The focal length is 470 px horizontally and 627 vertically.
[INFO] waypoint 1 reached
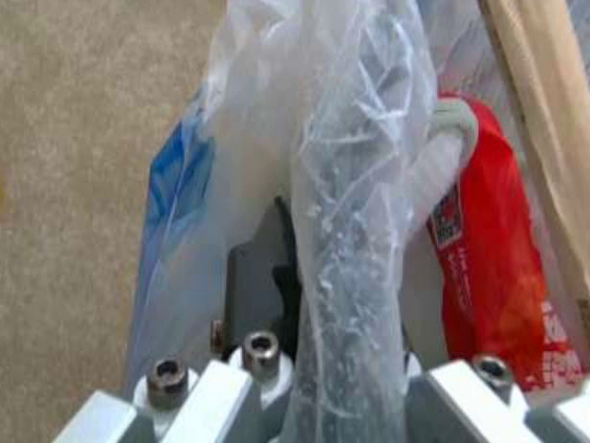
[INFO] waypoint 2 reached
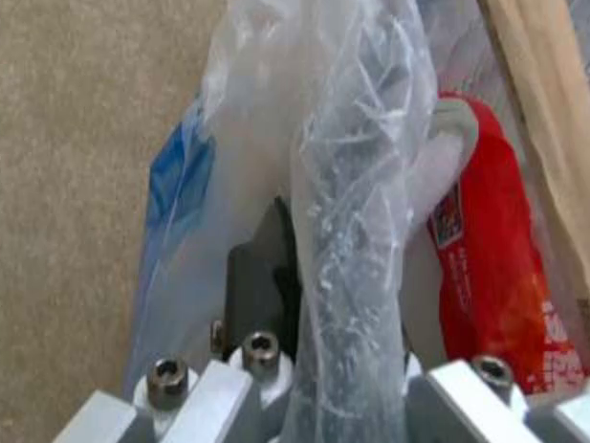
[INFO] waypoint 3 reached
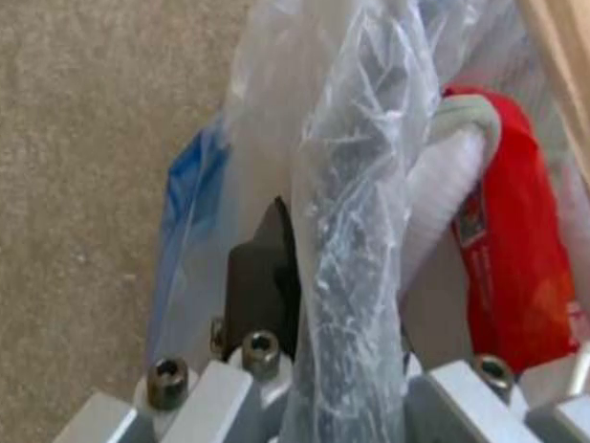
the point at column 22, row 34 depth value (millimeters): 347
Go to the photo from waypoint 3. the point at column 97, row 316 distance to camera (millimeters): 320
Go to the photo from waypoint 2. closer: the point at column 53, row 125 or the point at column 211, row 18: point at column 53, row 125
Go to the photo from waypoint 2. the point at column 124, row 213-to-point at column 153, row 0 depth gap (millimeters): 115
